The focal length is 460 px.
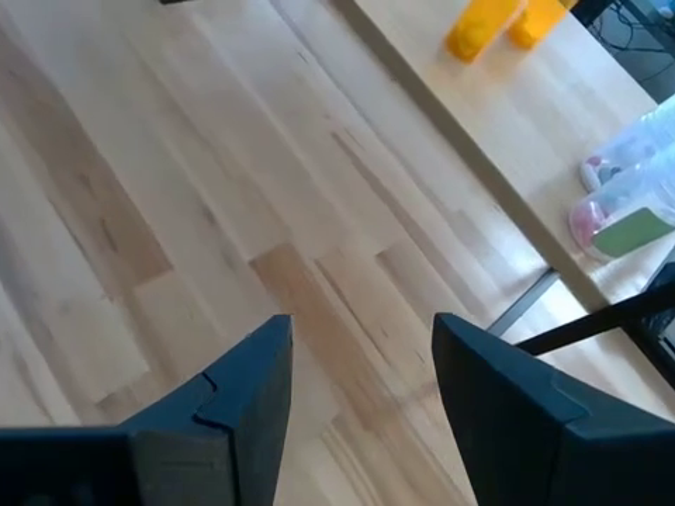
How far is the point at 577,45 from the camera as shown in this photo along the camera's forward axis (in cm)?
32.7

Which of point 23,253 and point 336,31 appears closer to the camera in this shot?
point 23,253

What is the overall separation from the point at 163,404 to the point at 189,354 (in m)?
0.23

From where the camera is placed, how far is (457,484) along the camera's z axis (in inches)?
12.06

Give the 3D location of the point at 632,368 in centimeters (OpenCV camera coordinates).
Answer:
(27.1, 10.7, 42.2)

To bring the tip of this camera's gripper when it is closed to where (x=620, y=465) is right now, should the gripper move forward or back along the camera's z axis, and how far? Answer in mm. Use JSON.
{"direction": "back", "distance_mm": 60}

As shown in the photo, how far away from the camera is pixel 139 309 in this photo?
0.27 meters

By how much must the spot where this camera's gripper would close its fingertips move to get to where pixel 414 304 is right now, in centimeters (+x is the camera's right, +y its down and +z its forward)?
(5.2, 2.2, 24.9)

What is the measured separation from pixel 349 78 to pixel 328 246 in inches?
7.67

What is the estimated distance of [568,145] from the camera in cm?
26.3

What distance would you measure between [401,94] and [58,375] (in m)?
0.39

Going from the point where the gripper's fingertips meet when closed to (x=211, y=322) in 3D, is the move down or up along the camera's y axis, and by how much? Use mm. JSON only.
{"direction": "down", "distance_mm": 26}

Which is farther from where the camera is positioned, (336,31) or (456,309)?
(336,31)

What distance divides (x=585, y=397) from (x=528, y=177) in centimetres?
18.9

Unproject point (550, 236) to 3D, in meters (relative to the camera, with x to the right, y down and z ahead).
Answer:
(0.103, -0.008, 0.222)

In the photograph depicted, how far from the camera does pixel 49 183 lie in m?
0.29

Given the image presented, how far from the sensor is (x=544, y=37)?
31.5 cm

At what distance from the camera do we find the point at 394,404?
0.31 m

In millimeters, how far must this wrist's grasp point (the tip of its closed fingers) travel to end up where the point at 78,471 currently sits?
80

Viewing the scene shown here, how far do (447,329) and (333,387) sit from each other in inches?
8.68

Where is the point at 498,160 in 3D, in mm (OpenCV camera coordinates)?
(81, -46, 231)

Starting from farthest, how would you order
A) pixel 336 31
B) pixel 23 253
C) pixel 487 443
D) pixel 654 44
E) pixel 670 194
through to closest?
pixel 654 44
pixel 336 31
pixel 23 253
pixel 670 194
pixel 487 443

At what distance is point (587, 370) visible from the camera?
40.0 centimetres

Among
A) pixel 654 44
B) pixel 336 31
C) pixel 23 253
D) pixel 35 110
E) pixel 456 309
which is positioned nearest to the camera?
pixel 23 253

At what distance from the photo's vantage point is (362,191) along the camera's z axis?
0.39 m

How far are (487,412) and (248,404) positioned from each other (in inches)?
1.62

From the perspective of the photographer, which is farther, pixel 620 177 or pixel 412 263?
pixel 412 263
